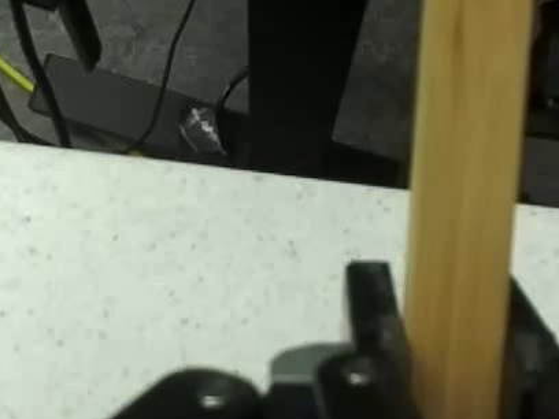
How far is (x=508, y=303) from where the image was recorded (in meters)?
0.147

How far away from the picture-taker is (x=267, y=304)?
292 mm

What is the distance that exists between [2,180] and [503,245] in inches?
7.74

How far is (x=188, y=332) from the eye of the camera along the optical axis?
0.289m

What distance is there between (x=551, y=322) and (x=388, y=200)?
0.058 metres

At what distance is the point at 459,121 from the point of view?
0.133m

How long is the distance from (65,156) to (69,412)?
0.248 ft

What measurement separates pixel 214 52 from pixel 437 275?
3.367 feet

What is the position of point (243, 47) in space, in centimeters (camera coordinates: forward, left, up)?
(114.3, 4.2, 18.5)

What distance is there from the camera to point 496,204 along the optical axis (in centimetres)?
13.5

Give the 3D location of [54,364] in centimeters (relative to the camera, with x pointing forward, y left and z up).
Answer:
(28.6, 6.5, -4.5)

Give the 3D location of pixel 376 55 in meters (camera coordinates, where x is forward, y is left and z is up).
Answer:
(1.164, -0.110, 0.178)

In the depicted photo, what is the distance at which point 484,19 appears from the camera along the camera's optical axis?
129 mm

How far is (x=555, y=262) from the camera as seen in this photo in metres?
0.297

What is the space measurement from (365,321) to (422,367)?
0.011 meters

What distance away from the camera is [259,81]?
810 mm

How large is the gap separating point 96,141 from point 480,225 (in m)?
1.008

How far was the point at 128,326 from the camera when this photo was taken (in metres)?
0.289
